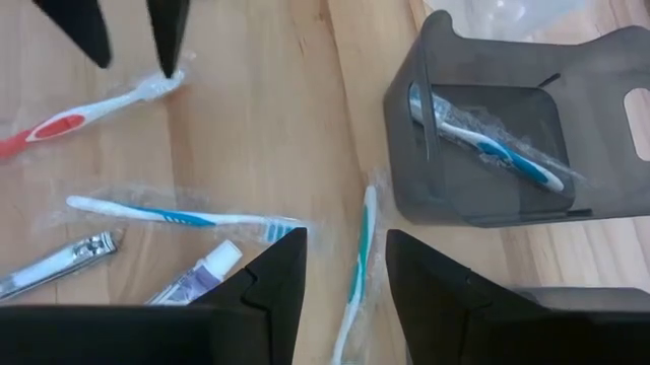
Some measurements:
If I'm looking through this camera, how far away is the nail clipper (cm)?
The distance between the lens and the nail clipper is 20.0cm.
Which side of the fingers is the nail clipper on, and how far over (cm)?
The TCP must translate sideways to align with the nail clipper, by 17.3cm left.
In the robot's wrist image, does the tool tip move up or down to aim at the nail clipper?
From the wrist cam's viewpoint, getting the tool on the nail clipper means going down.
